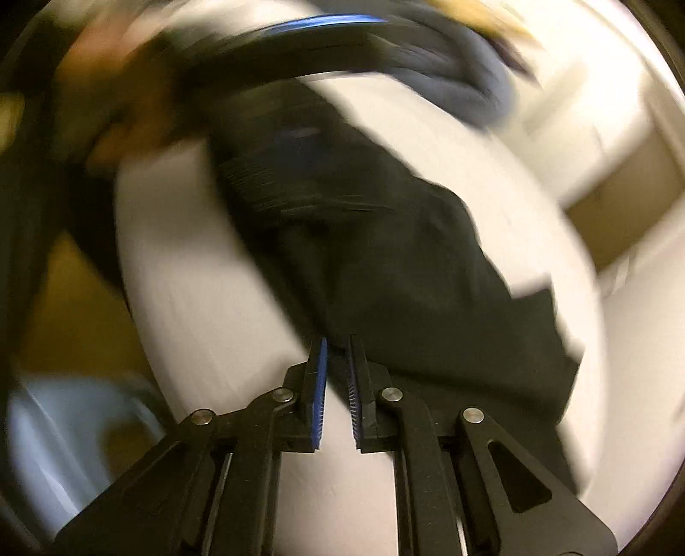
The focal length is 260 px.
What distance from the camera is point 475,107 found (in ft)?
2.63

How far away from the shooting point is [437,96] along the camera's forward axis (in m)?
0.85

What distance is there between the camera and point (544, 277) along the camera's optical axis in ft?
1.52

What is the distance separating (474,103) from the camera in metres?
0.80

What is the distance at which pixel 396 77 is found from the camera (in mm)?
882

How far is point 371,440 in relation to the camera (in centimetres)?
6.7

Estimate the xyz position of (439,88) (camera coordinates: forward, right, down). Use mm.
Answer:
(828, 438, -841)

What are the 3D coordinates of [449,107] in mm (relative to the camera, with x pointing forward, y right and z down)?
(857, 478, -754)

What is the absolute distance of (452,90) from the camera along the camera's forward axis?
812 millimetres

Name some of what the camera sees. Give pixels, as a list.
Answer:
- pants (407, 265)
- light blue plastic stool (72, 432)

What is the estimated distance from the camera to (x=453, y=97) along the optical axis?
821mm
